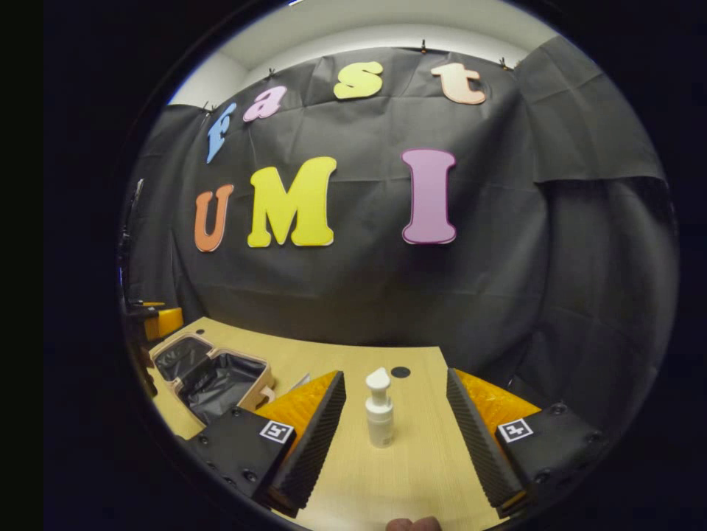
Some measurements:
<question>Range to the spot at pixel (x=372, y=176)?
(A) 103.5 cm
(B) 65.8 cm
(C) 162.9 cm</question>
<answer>(B)</answer>
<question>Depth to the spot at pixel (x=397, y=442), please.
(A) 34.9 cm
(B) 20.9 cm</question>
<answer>(A)</answer>
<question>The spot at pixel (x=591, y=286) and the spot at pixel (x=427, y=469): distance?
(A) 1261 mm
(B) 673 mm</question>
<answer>(B)</answer>
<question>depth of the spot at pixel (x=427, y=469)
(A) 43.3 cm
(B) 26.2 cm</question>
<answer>(B)</answer>
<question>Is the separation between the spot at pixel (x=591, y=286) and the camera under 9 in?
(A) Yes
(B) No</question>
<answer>(B)</answer>
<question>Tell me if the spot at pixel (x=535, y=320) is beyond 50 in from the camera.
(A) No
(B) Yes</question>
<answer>(A)</answer>
